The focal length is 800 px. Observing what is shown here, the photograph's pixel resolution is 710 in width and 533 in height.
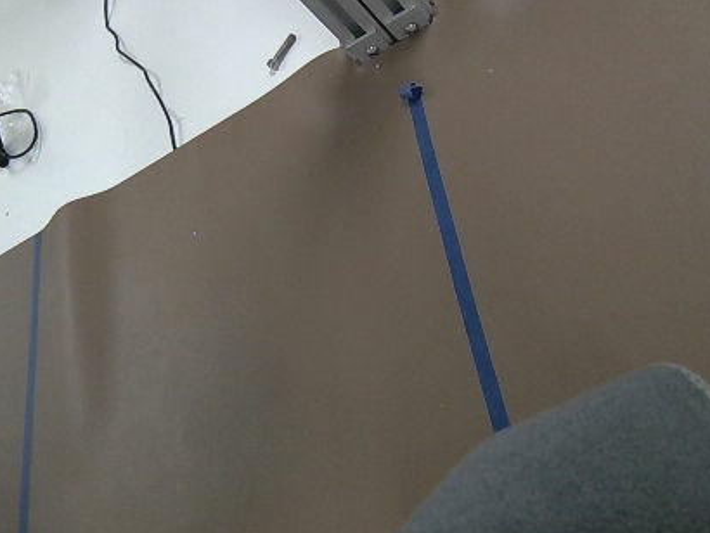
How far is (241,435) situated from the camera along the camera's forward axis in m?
0.54

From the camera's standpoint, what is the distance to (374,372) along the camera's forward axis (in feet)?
1.63

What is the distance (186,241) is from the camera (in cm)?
63.7

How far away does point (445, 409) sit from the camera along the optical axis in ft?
1.51

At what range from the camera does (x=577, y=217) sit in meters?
0.46

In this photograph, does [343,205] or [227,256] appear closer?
[343,205]

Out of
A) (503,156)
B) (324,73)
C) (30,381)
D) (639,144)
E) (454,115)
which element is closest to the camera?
(639,144)

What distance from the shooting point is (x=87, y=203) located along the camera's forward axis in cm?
72.6

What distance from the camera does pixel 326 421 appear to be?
504 mm

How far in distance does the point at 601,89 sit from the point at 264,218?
25.7 cm

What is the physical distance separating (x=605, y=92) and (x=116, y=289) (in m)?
0.41

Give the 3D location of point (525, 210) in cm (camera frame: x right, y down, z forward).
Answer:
(10.2, -3.4, 47.6)

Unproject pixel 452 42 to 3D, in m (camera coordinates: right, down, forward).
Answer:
(0.068, -0.156, 0.552)

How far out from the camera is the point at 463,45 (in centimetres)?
54.7

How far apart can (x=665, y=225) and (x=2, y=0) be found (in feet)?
3.77

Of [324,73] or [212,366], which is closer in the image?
[212,366]

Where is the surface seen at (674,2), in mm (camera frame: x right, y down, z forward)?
(189, -156, 468)

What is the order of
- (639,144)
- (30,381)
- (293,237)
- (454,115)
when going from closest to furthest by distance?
(639,144), (454,115), (293,237), (30,381)

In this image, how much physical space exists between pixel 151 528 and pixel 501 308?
0.942 ft

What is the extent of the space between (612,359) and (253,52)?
0.56 metres

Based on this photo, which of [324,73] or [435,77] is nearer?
[435,77]

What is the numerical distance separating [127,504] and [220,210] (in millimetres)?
227

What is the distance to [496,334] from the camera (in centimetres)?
45.9
